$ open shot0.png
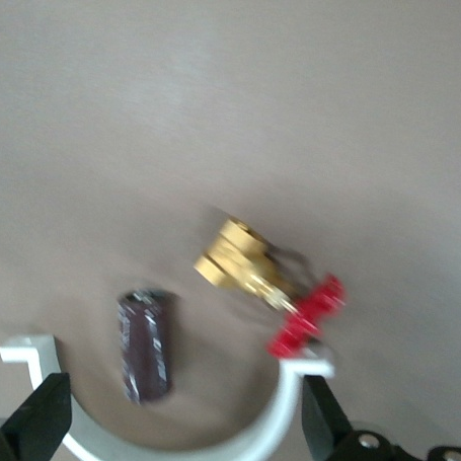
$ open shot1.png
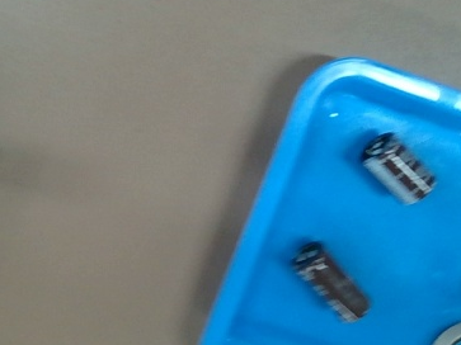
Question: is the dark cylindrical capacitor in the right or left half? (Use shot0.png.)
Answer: Left.

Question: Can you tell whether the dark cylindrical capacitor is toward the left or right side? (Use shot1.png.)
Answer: Right.

